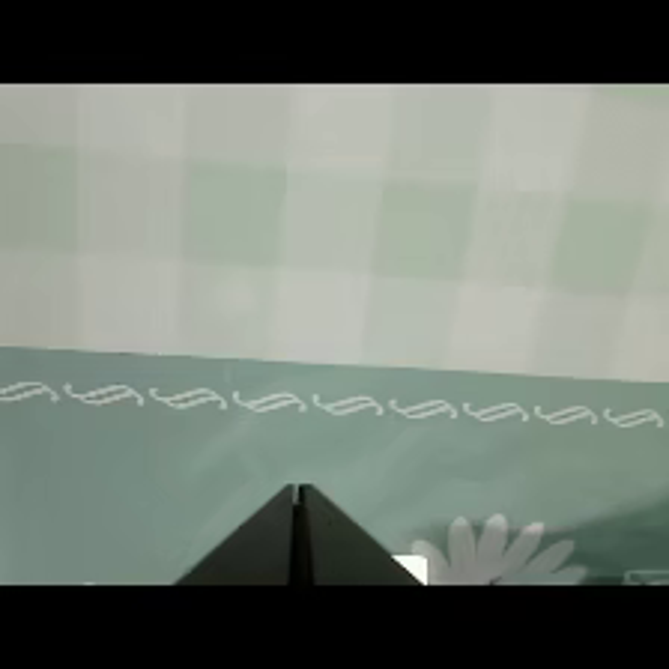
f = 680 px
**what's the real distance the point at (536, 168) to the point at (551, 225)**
About 0.027 m

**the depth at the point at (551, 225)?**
About 0.309 m

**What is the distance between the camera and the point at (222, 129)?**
About 0.279 m

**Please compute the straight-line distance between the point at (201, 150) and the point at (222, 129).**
About 0.012 m

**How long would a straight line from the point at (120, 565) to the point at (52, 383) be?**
About 0.100 m

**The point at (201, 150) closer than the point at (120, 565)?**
Yes

